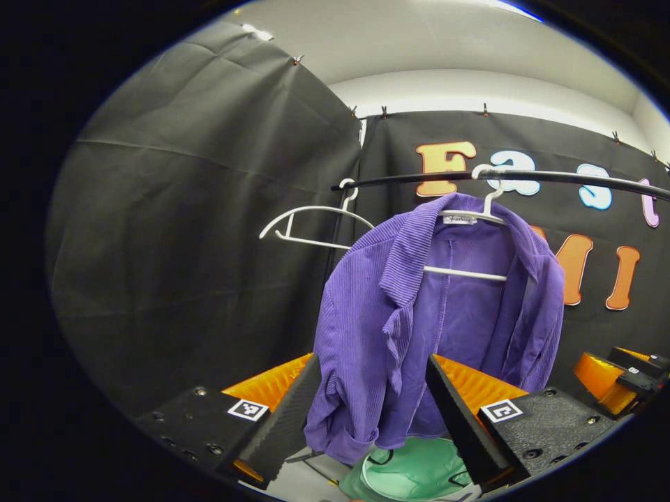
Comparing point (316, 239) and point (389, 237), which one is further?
point (316, 239)

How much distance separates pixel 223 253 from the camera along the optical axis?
27.9cm

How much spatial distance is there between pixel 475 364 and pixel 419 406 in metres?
0.08

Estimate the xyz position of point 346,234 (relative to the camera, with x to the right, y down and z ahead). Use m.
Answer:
(0.027, -0.044, 0.525)

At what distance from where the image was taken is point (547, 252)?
4.64 inches

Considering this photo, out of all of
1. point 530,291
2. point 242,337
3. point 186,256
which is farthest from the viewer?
point 242,337

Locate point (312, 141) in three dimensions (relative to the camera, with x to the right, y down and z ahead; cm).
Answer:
(-5.5, -24.8, 40.1)

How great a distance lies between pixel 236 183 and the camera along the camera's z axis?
0.28m

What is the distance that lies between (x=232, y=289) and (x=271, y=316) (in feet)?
0.32

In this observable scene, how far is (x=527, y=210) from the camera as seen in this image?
1.054ft

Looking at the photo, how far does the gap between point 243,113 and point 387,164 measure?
1.242 ft

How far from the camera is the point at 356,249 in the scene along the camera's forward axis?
5.79 inches

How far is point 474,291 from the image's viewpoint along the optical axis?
0.15 m

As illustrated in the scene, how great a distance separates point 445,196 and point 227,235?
0.877ft

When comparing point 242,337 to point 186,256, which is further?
point 242,337

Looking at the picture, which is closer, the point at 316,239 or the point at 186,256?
the point at 186,256

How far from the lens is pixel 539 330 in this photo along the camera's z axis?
4.07 inches

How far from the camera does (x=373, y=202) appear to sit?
1.749 ft

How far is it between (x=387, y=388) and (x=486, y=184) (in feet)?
1.52

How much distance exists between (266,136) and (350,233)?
1.045 ft

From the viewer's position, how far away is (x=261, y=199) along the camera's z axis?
32.1cm

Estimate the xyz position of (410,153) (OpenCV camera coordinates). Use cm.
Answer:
(17.4, -27.5, 47.9)

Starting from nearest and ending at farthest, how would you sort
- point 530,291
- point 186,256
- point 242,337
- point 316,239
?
point 530,291
point 186,256
point 242,337
point 316,239
